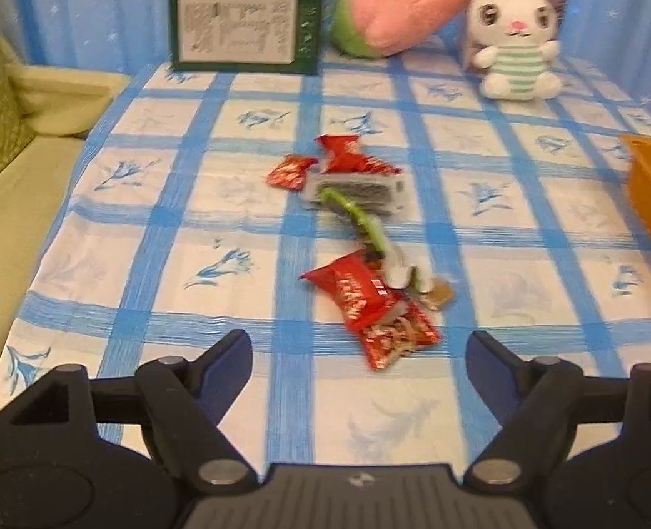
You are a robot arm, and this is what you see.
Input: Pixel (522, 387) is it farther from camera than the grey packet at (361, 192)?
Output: No
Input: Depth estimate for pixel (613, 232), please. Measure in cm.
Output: 41.8cm
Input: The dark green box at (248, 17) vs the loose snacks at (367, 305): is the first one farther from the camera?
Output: Yes
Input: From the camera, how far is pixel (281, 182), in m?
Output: 0.423m
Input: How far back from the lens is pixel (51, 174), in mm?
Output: 962mm
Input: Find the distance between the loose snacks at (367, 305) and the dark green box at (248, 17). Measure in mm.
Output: 425mm
